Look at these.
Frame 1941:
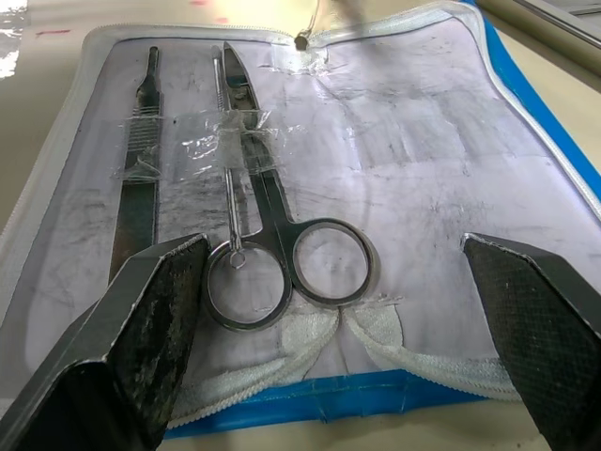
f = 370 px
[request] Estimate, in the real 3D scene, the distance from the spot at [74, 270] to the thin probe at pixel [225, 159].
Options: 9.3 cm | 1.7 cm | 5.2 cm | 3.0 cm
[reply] 5.2 cm
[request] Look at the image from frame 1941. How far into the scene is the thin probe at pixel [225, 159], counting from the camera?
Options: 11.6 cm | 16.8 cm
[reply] 11.6 cm
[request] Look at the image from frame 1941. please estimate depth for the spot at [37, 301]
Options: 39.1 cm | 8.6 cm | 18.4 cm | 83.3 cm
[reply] 8.6 cm
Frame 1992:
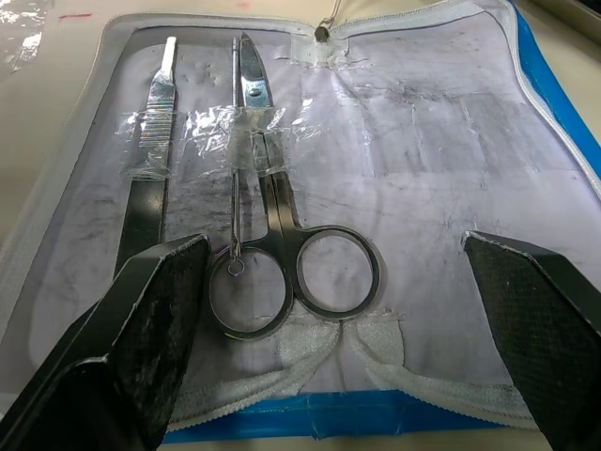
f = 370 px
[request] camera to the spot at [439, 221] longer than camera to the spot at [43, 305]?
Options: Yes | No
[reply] Yes
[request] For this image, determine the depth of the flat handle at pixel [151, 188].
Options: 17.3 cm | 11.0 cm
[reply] 11.0 cm
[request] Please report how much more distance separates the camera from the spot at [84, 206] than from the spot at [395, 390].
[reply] 2.3 cm
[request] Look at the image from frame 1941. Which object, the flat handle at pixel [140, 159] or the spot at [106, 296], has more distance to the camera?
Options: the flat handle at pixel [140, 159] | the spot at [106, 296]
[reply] the flat handle at pixel [140, 159]
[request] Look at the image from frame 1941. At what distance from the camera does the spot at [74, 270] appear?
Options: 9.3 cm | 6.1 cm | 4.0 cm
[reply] 9.3 cm
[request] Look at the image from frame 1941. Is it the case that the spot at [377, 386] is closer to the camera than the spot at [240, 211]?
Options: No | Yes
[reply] Yes
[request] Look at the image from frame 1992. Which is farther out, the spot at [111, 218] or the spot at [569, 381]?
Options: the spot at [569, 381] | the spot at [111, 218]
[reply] the spot at [111, 218]
